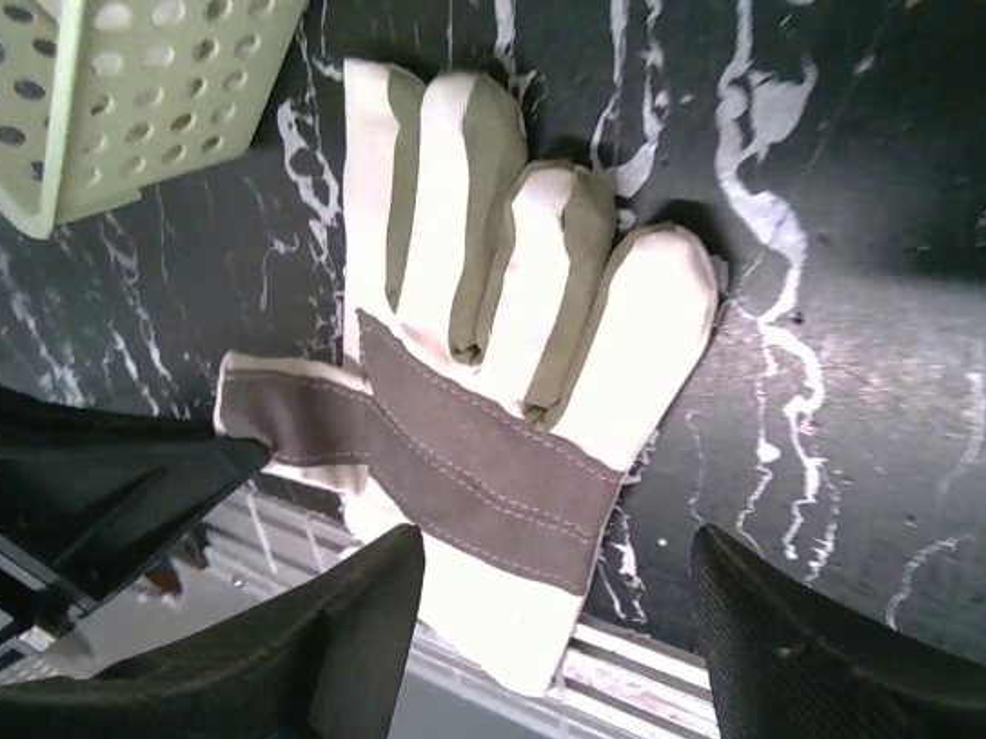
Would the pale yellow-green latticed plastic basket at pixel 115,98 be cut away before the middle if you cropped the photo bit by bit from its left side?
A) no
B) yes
B
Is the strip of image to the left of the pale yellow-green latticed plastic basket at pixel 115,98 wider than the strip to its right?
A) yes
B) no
B
